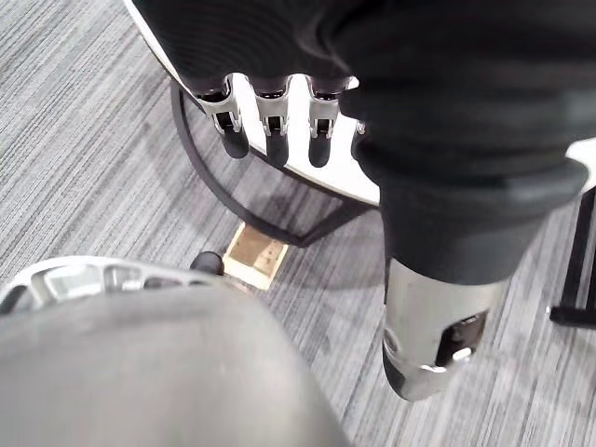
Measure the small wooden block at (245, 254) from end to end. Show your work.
Real span ≈ 11.4 cm
Endpoints: (229, 246), (277, 269)
Span in the image = sqrt((277 - 229)^2 + (269 - 246)^2) = 53 px
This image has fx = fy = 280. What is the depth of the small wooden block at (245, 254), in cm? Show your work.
Distance = focal length * real span / span in the image = 280 * 11.4 / 53 = 60.2 cm
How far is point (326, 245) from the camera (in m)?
0.64
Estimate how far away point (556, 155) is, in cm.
5.3
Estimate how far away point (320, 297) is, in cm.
62.1
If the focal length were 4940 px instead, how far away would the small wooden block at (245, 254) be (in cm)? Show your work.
Distance = focal length * real span / span in the image = 4940 * 11.4 / 53 = 1062.6 cm
